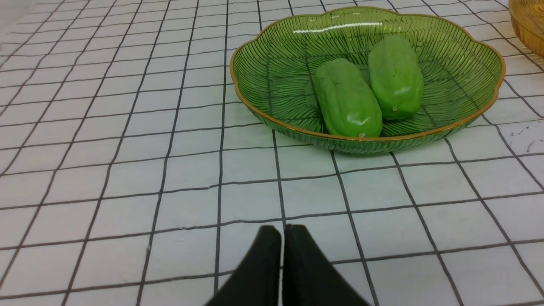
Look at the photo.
1. The surface at 33,57 or the surface at 78,18: which one is nearer the camera?
A) the surface at 33,57
B) the surface at 78,18
A
2. Of the surface at 48,263 and the surface at 150,111, is the latter farther from the camera?
A) Yes
B) No
A
3. Is the surface at 435,155 further back in the scene than the surface at 293,46?
A) Yes
B) No
B
4. Now find how far the surface at 48,263 is from the surface at 78,18.
A) 46.2 cm
B) 74.5 cm
C) 193.8 cm
D) 120.2 cm
A
5. Is the surface at 97,264 nearer than 50 cm to the camera or not?
A) Yes
B) No
A
6. Can you estimate how far the surface at 150,111 is from the surface at 293,46?
A) 86.6 cm
B) 17.9 cm
C) 39.4 cm
B
7. What's the straight distance from the surface at 33,57 over to the surface at 435,155?
A) 29.5 cm
B) 86.6 cm
C) 50.6 cm
D) 17.3 cm
C
